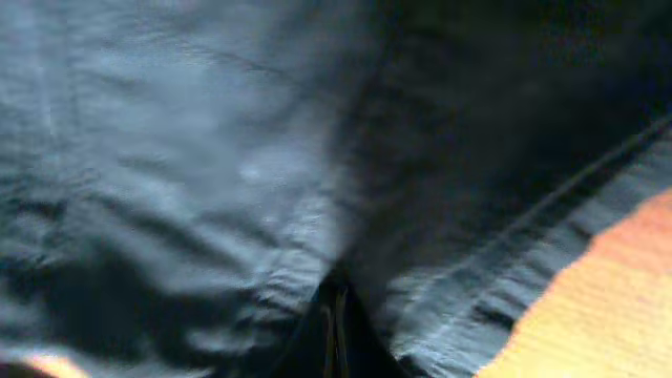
Given point <667, 211> and the navy fabric at <189, 158>, the farther one from the lens is the navy fabric at <189, 158>.
The z-distance from the camera to point <414, 185> is 3.5in.
The navy fabric at <189, 158> lies at a distance from point <667, 211> of about 4.8in.
Between point <434, 171> and point <190, 206>, the distance is 3.0in.
Point <236, 128> is at a depth of 3.7in.
